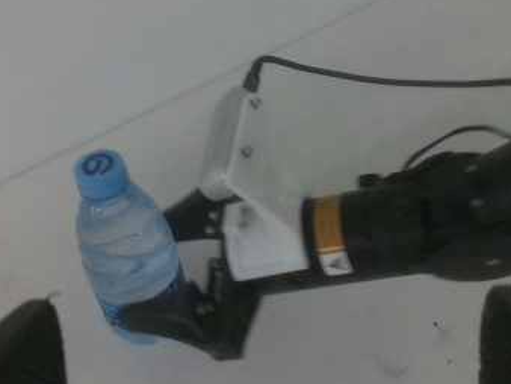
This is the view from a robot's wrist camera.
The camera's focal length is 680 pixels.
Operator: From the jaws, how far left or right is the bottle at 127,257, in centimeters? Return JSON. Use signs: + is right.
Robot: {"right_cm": -8.3}
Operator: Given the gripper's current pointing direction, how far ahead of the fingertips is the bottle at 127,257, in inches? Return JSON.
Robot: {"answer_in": 11.3}
